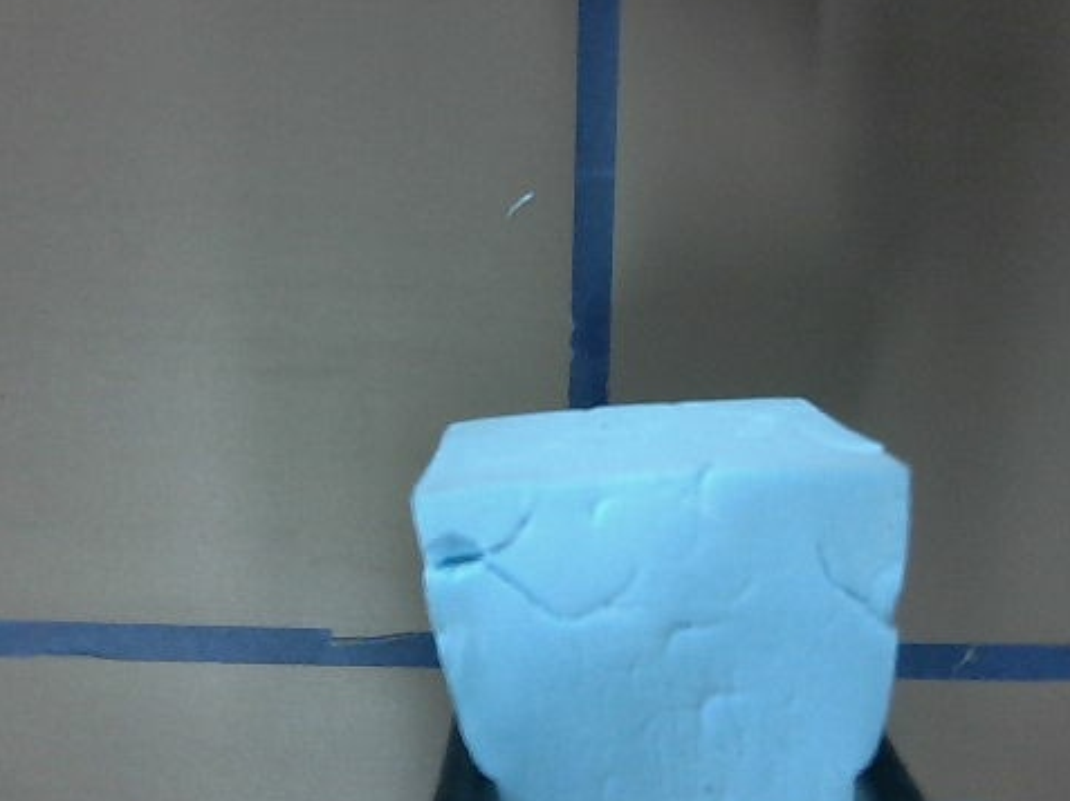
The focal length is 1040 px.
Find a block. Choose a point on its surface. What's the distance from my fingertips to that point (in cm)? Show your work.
Where the fingertips would meet: at (658, 753), depth ~ 16.0 cm
Block: at (665, 579), depth ~ 13.1 cm
Ahead = object depth - fingertip depth = 13.1 - 16.0 = -2.9 cm
Right of the fingertips ~ -0.1 cm
Down from the fingertips ~ -3.3 cm
Total distance = sqrt(ahead**2 + right**2 + down**2) = sqrt((-2.9)**2 + (-0.1)**2 + (-3.3)**2) = 4.4 cm
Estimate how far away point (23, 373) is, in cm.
26.6
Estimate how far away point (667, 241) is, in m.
0.263
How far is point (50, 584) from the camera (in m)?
0.275
